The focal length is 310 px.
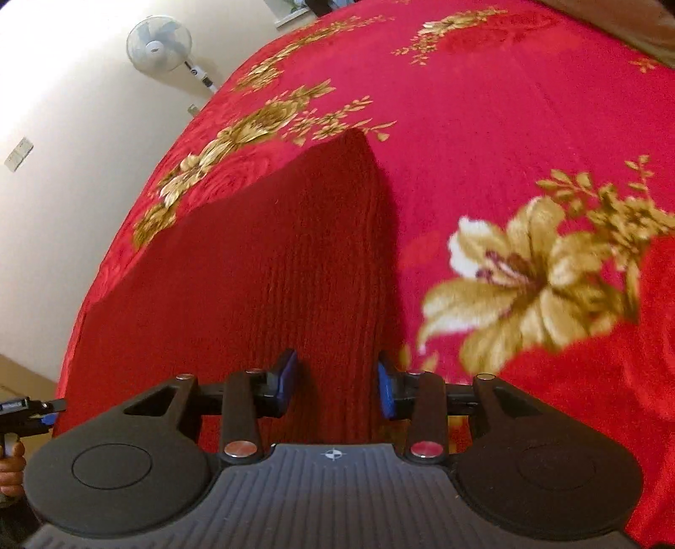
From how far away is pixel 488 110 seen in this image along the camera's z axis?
26.7 cm

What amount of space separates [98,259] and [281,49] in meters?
1.31

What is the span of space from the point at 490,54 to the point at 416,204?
32.6cm

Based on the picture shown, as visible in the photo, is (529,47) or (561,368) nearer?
(561,368)

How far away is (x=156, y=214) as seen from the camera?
1.922 feet

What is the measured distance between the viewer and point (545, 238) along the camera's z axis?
6.97 inches

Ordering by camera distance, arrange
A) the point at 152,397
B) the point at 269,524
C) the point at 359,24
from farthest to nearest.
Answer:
the point at 359,24
the point at 152,397
the point at 269,524

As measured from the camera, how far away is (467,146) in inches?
9.96

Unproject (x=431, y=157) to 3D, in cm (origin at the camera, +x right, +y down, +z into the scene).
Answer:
(8.9, -11.6, 26.7)

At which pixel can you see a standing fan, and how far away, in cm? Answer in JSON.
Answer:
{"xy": [163, 44], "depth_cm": 128.2}

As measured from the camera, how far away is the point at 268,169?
409mm

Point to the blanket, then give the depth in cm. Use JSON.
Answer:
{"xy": [485, 127], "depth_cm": 25.6}

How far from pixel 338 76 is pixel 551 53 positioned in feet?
1.24

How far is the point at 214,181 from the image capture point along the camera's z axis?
49.9 centimetres

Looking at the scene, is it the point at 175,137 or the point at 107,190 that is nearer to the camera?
the point at 107,190

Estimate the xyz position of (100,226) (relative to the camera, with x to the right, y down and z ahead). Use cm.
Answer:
(-122.2, -29.9, 130.6)

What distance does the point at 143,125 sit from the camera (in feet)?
4.93

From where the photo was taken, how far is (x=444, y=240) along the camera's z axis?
0.22 m

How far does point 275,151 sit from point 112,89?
1772mm
